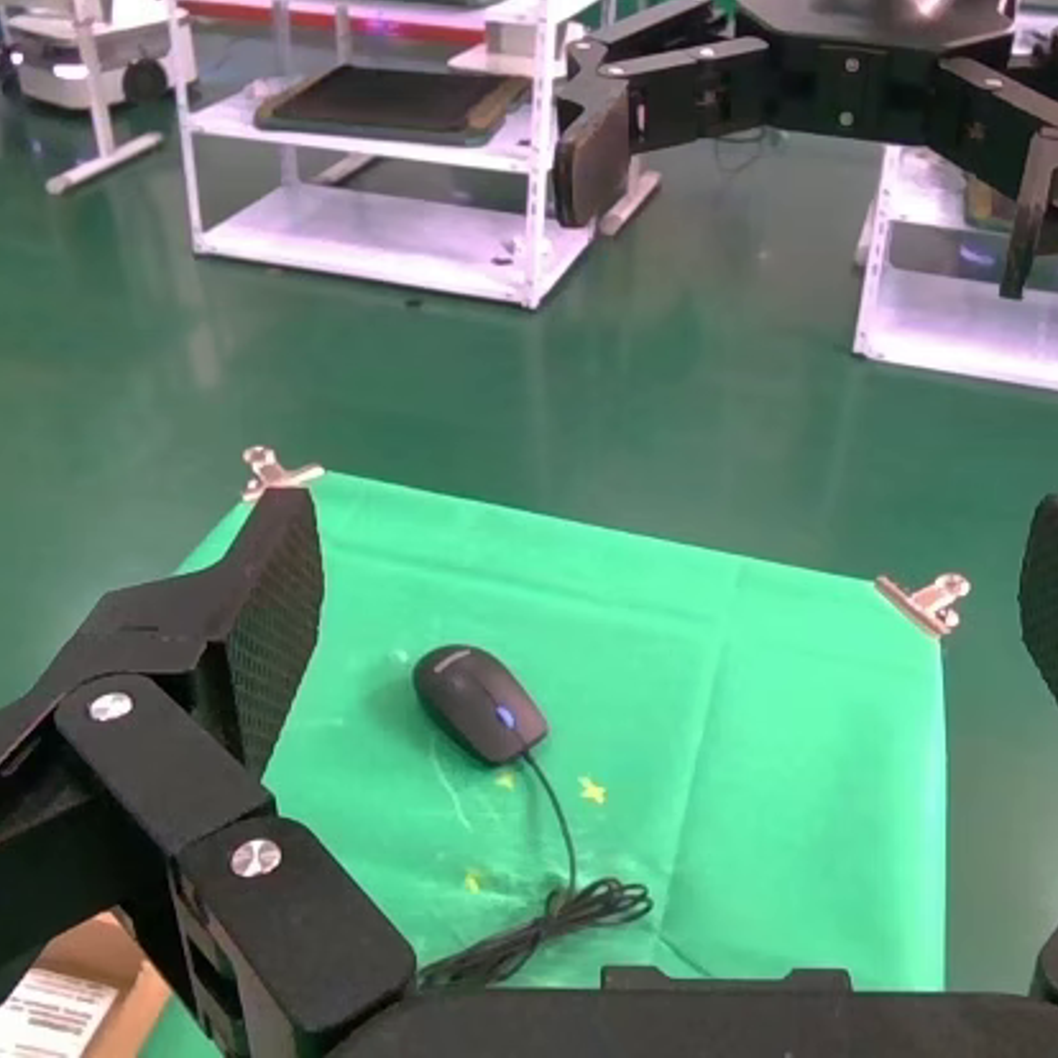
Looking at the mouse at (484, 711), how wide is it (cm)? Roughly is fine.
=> 6 cm
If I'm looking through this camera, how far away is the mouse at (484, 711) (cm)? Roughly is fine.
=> 80 cm
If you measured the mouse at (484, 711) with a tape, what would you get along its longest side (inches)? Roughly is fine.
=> 4 in
